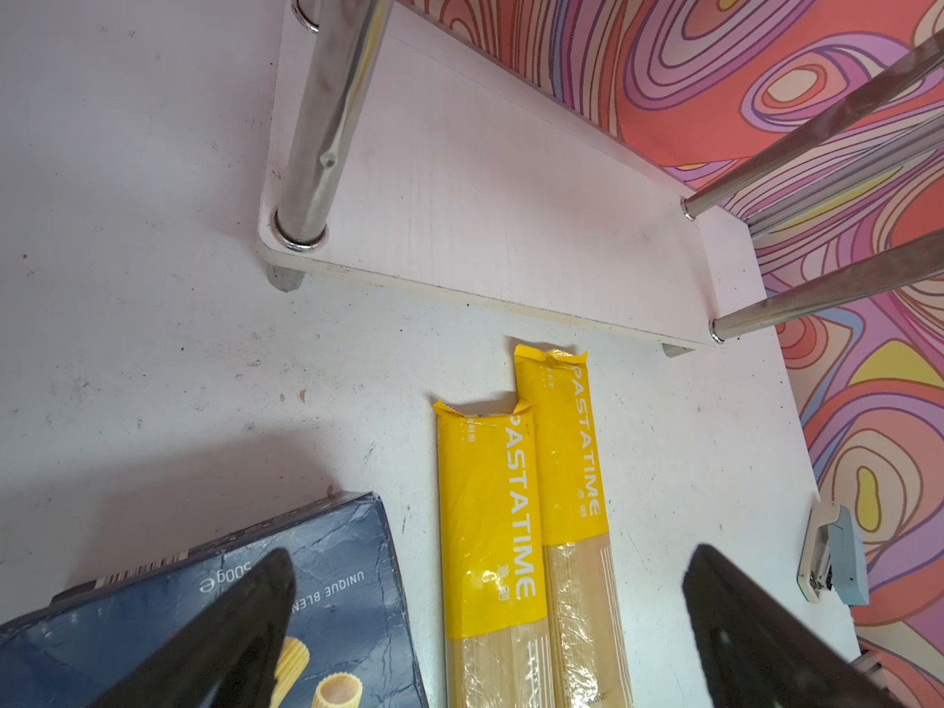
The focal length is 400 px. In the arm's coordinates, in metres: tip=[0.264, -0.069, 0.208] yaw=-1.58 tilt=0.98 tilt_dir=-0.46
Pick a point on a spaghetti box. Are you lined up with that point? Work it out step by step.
Spaghetti box: pixel (53, 657)
Where the gripper would land if lowered straight down: (341, 546)
Error right in the image ≈ -0.093 m
Error up in the image ≈ -0.029 m
Image right, in the arm's axes = (cos(yaw), sin(yaw)) = (cos(-1.58), sin(-1.58)) = (-0.009, -1.000)
Image up, in the arm's axes = (-sin(yaw), cos(yaw)) = (1.000, -0.009)
Move = error right · image right + error up · image up = -0.093 · (-0.009, -1.000) + (-0.029) · (1.000, -0.009) = (-0.028, 0.093) m
Goal = tip + move = (0.264, -0.069) + (-0.028, 0.093) = (0.236, 0.024) m
Distance to move = √((-0.028)² + 0.093²) = 0.097 m
Lined up (within 0.02 m)? 0.097 ≥ 0.02, so no
